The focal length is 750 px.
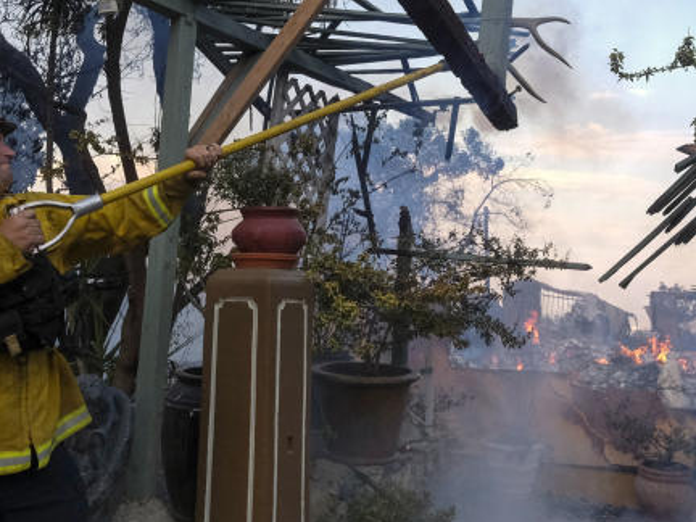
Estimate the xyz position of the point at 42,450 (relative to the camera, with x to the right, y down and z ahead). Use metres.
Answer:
(-0.99, 0.60, 2.52)

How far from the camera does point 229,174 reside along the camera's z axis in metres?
5.66

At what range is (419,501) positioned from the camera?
5.44m

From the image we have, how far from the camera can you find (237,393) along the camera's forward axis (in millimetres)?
3909

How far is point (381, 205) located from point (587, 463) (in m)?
28.9

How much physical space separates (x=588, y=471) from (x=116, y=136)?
629cm

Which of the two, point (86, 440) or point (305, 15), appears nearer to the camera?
point (86, 440)

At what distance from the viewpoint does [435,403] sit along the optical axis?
30.5ft

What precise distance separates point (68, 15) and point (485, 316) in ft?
16.4

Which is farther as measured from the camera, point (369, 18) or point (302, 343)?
point (369, 18)

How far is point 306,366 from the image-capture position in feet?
13.5

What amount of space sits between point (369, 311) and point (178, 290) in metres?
1.76

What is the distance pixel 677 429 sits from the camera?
375 inches

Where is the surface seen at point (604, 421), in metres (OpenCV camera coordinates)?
(3.29, 2.01, 9.98)

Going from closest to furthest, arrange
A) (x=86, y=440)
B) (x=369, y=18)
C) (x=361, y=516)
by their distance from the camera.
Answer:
(x=86, y=440) < (x=361, y=516) < (x=369, y=18)

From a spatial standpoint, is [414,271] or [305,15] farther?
[414,271]

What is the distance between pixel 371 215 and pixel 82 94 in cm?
468

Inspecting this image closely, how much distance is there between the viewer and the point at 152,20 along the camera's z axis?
31.7 feet

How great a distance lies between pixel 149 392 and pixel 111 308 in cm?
253

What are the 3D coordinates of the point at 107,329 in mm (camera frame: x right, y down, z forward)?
(-2158, 585, 6831)

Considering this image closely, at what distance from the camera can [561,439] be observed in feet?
34.2

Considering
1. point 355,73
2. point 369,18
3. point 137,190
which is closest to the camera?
point 137,190

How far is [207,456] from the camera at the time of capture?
13.1ft
